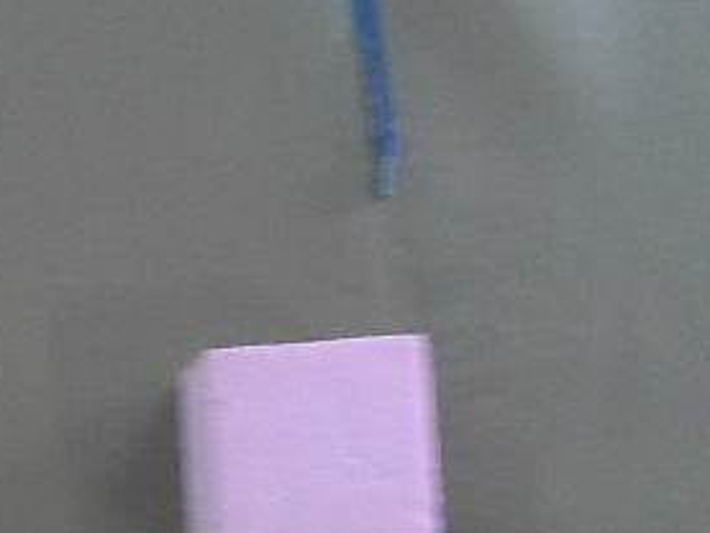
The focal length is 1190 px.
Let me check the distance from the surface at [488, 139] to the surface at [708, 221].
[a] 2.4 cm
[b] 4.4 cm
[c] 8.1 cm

[c] 8.1 cm

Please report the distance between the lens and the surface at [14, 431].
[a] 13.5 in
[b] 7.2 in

[a] 13.5 in

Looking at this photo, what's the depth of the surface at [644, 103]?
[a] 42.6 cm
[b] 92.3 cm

[a] 42.6 cm

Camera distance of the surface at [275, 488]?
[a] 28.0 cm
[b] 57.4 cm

[a] 28.0 cm

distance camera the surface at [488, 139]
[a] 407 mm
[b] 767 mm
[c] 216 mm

[a] 407 mm

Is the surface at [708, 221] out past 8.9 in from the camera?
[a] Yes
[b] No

[a] Yes

